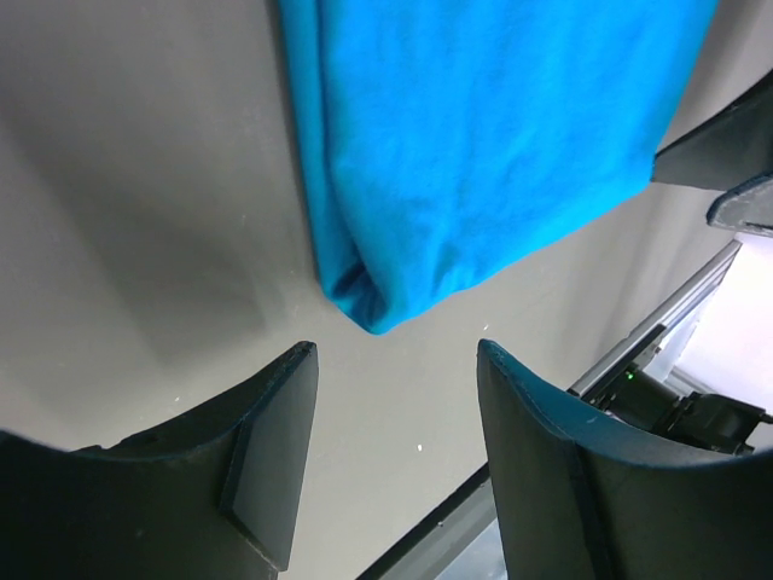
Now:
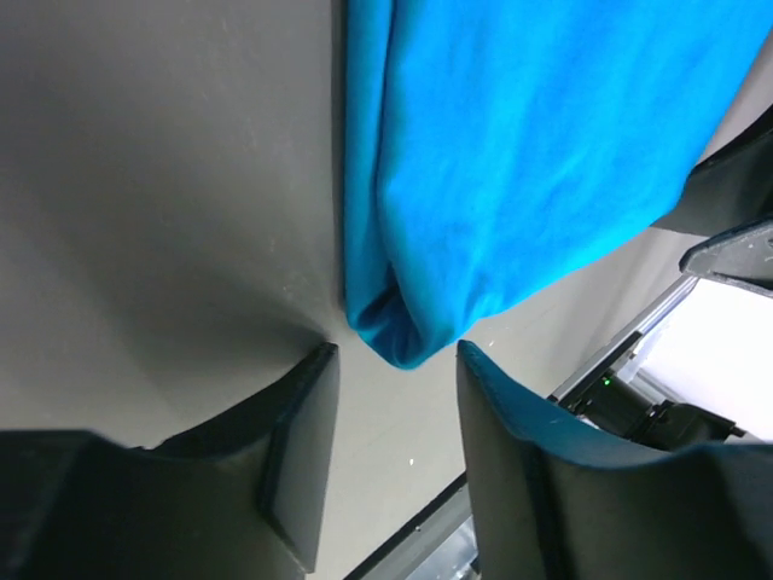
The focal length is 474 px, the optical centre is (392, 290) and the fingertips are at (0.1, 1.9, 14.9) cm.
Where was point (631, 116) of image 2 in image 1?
[576, 95]
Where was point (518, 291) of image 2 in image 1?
[488, 265]
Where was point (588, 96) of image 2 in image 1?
[524, 78]
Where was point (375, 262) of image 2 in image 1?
[338, 234]
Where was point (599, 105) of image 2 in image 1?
[539, 86]
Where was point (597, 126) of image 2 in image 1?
[541, 105]
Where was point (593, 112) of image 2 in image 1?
[534, 93]
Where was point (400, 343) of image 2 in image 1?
[368, 308]
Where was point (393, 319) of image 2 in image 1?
[366, 290]
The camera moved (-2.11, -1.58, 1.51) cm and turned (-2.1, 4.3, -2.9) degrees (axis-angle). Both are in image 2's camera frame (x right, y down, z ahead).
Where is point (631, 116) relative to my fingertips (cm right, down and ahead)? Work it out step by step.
In image 1: (576, 95)
Lens distortion: small
With the camera's turn undone = (576, 95) rotated by (2.1, -4.3, 2.9) degrees = (548, 89)
Shift in x = 548 - 631 = -83 px
Pixels from centre = 548 - 392 = 156 px
Depth = (focal length × move right - pixels from centre × move ahead) / shift = (474 × (-2.11) - 156 × 1.51) / (-83) = (-1000.14 - 235.56) / (-83) = -1235.7 / (-83) = 14.9 cm
Right of the camera = (x - centre x) × depth / focal length = (631 - 392) × 14.9 / 474 = 7.5 cm
Down from the camera = (y - centre y) × depth / focal length = (116 - 290) × 14.9 / 474 = -5.5 cm
Offset = (right, down, depth) - fingertips = (7.5, -5.5, 14.9) - (0.1, 1.9, 14.9) = (7.4, -7.4, 0.0) cm
Between the fingers? no
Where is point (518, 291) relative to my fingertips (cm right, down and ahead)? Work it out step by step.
In image 1: (488, 265)
Lens distortion: small
With the camera's turn undone = (488, 265) rotated by (2.1, -4.3, 2.9) degrees = (453, 252)
Shift in x = 453 - 518 = -65 px
Pixels from centre = 453 - 392 = 61 px
Depth = (focal length × move right - pixels from centre × move ahead) / shift = (474 × (-2.11) - 61 × 1.51) / (-65) = (-1000.14 - 92.11) / (-65) = -1092.25 / (-65) = 16.8 cm
Right of the camera = (x - centre x) × depth / focal length = (518 - 392) × 16.8 / 474 = 4.5 cm
Down from the camera = (y - centre y) × depth / focal length = (291 - 290) × 16.8 / 474 = 0.0 cm
Offset = (right, down, depth) - fingertips = (4.5, 0.0, 16.8) - (0.1, 1.9, 14.9) = (4.4, -1.9, 1.9) cm
Between the fingers? no
